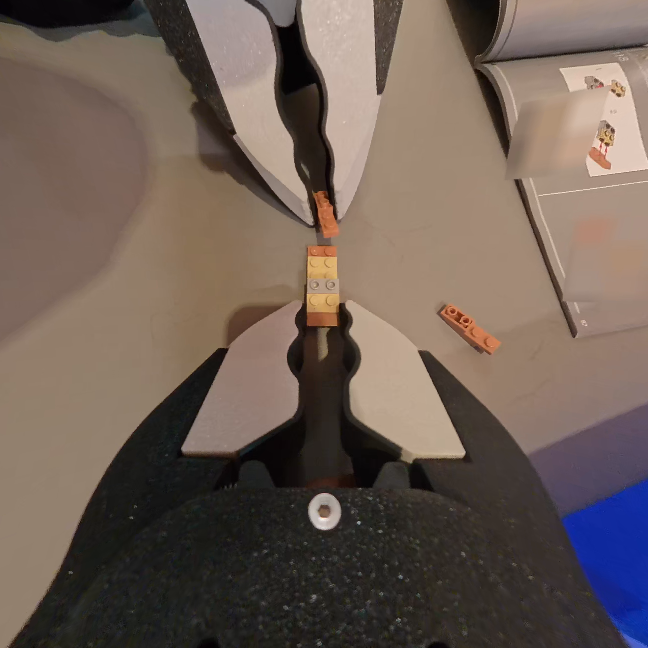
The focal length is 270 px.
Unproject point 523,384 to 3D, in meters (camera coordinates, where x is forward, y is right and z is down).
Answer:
(0.145, 0.106, 0.033)

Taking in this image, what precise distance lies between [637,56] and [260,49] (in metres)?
0.260

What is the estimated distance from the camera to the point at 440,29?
0.195 meters

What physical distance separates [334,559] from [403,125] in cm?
21.9

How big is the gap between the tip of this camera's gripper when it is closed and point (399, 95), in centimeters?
15.6

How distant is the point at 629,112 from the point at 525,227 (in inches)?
4.31

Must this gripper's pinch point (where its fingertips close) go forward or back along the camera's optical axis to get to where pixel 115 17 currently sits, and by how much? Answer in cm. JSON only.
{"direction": "forward", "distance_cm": 4.0}

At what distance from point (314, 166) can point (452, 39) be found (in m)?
0.146

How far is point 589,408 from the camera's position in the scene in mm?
144

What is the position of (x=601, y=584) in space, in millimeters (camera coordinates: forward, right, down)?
(91, 93, 87)

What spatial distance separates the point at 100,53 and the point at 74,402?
22.1cm

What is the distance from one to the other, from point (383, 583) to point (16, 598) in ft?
0.584

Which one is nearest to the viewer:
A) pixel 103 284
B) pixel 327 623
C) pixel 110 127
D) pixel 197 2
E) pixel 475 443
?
pixel 327 623

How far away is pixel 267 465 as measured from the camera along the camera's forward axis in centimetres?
7.1

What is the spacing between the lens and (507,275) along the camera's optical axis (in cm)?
15.8

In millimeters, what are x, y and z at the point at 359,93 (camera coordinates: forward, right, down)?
(113, 15, -96)

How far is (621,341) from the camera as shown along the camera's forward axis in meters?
0.152

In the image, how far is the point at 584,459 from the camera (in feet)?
0.454

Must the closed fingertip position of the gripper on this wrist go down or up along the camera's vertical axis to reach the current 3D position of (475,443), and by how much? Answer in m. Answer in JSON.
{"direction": "down", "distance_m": 0.039}

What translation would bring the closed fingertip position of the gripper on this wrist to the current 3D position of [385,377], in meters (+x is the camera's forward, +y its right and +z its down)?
(-0.060, 0.020, 0.026)

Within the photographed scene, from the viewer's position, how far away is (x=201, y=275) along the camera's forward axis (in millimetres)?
151

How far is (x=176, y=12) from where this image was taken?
0.316ft

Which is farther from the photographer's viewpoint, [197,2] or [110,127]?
[110,127]

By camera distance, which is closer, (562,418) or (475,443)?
(475,443)

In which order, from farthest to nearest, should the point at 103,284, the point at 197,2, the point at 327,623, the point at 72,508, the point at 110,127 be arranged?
the point at 110,127 > the point at 103,284 > the point at 72,508 > the point at 197,2 > the point at 327,623

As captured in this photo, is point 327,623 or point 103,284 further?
point 103,284

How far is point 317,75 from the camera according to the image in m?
0.110
